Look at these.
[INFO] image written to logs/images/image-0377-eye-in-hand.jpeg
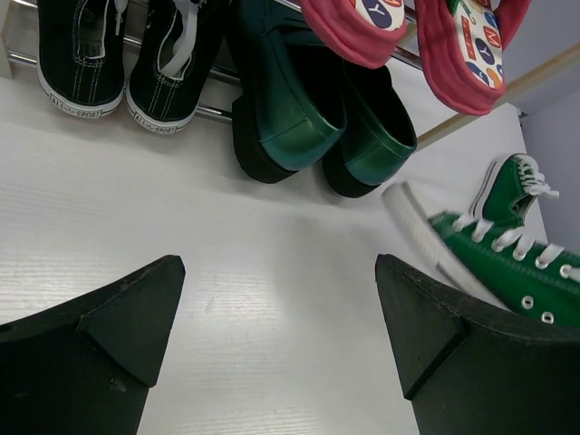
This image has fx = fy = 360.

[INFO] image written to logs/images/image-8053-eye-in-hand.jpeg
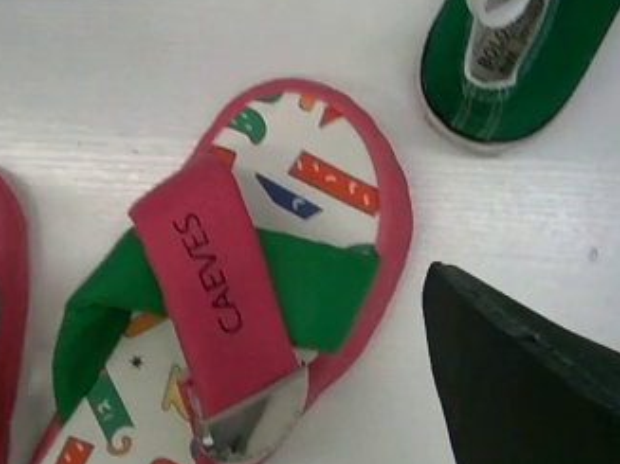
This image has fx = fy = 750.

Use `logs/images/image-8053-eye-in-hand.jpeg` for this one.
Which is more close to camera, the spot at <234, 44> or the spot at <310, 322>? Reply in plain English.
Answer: Pretty sure it's the spot at <310, 322>.
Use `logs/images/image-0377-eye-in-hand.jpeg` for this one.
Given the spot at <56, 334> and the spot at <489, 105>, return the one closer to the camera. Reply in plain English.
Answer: The spot at <56, 334> is closer to the camera.
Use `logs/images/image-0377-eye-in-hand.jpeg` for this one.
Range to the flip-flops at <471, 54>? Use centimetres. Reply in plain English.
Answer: The flip-flops at <471, 54> sits about 28.6 cm away.
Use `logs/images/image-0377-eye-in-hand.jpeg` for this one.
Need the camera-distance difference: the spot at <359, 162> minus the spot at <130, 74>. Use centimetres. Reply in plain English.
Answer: About 7.7 cm further away.
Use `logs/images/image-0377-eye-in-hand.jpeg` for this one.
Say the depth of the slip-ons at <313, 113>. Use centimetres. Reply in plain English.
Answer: Maybe 31.1 cm.
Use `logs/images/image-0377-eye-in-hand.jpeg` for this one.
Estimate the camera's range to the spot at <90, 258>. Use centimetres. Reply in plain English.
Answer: I'd estimate 31.6 cm.
